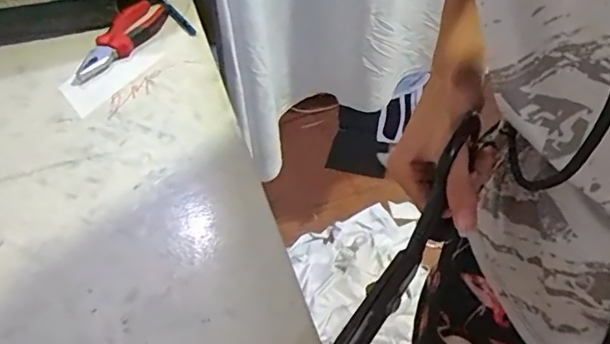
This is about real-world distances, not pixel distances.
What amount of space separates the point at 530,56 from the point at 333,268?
1088mm

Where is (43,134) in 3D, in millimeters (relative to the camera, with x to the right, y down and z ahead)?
(-268, -40, 537)

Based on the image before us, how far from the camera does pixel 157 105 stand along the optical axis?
55.7 cm

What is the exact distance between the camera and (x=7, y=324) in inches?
15.67

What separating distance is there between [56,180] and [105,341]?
18.0cm

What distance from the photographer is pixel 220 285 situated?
40.7 centimetres

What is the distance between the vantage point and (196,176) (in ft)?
1.572

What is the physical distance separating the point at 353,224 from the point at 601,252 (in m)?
1.107

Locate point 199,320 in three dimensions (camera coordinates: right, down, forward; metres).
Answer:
(-0.077, 0.108, 0.389)

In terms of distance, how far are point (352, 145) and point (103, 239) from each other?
1.266 m

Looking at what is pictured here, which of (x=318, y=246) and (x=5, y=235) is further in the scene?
(x=318, y=246)

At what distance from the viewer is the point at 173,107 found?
55.2 cm

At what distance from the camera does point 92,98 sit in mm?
569

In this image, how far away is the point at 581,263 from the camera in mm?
343

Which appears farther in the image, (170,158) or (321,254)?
(321,254)

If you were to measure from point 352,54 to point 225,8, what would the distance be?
452mm

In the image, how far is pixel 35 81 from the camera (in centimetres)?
60.7

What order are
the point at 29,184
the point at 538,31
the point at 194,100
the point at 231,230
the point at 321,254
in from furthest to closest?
1. the point at 321,254
2. the point at 194,100
3. the point at 29,184
4. the point at 231,230
5. the point at 538,31

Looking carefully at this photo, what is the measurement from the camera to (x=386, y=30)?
97.4cm

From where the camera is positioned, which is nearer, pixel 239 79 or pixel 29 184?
pixel 29 184

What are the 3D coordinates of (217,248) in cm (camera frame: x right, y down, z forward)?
(-7.1, 6.1, 42.8)

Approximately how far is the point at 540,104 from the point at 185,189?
0.306 metres

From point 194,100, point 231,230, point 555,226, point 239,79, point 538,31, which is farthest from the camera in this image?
point 239,79
